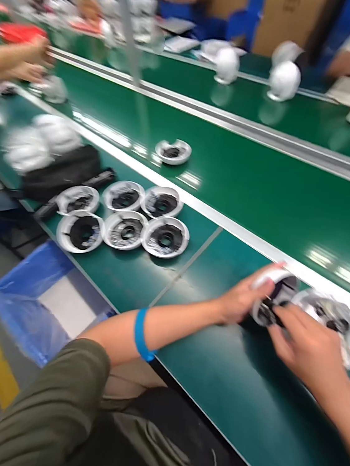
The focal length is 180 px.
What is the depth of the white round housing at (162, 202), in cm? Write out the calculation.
Edge pixels: (140, 203), (183, 203)
Real span ≈ 13.0 cm
Span in pixels = 183 - 140 = 43 px
Depth = focal length * real span / span in pixels = 180 * 13.0 / 43 = 54.4 cm
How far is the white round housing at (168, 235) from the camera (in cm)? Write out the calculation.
Edge pixels: (141, 237), (189, 237)
Real span ≈ 13.3 cm
Span in pixels = 189 - 141 = 48 px
Depth = focal length * real span / span in pixels = 180 * 13.3 / 48 = 49.9 cm
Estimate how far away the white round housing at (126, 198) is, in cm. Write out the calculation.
Edge pixels: (102, 195), (144, 195)
Real span ≈ 13.4 cm
Span in pixels = 144 - 102 = 42 px
Depth = focal length * real span / span in pixels = 180 * 13.4 / 42 = 57.4 cm
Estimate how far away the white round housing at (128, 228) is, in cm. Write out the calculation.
Edge pixels: (104, 224), (147, 224)
Real span ≈ 12.4 cm
Span in pixels = 147 - 104 = 43 px
Depth = focal length * real span / span in pixels = 180 * 12.4 / 43 = 51.9 cm
